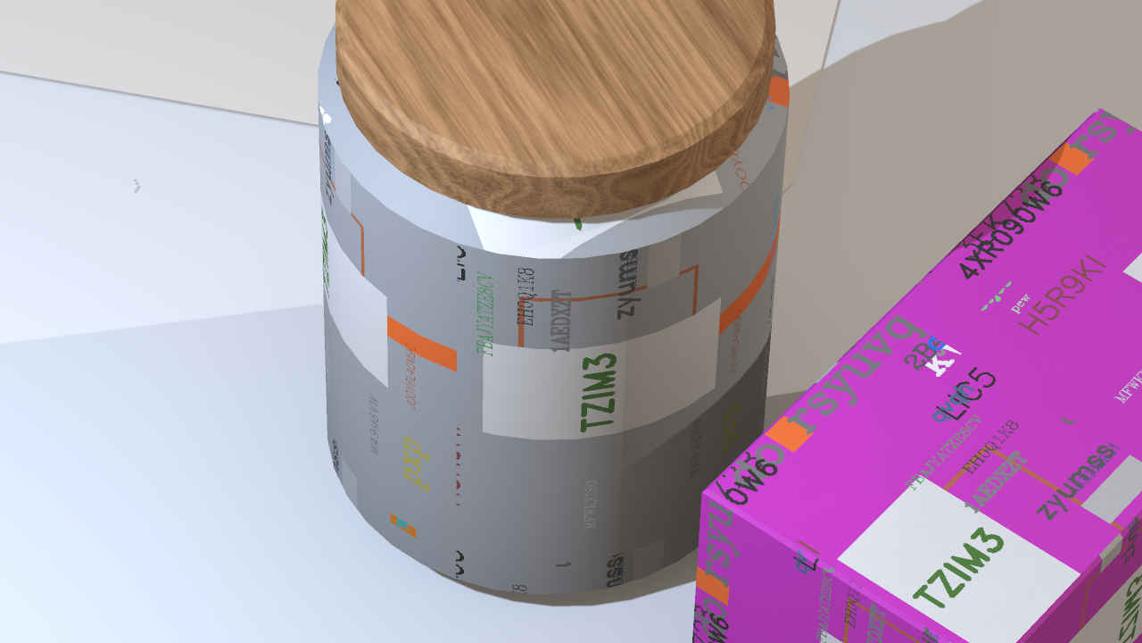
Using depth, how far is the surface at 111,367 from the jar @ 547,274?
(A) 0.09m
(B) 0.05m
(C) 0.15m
C
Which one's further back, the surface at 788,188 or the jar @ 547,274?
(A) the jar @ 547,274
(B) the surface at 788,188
B
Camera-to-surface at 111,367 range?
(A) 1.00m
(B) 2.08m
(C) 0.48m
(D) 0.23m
A
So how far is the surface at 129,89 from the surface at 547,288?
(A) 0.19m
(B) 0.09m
A
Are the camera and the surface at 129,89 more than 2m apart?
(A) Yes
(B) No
B
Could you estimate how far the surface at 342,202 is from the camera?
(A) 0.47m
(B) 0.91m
B
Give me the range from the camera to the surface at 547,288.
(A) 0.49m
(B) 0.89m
B
